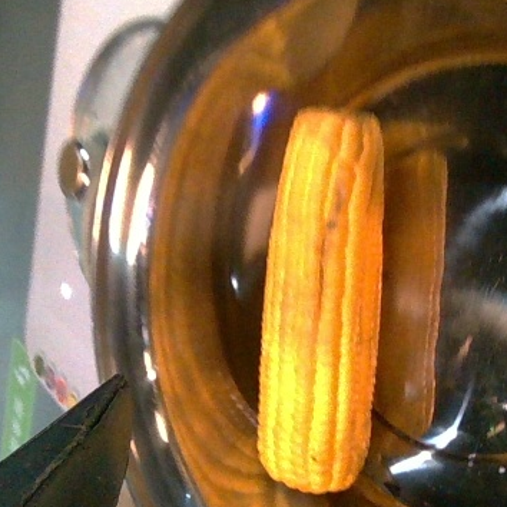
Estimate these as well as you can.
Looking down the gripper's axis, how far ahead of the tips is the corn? 0.107 meters
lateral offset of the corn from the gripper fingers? 0.007 meters left
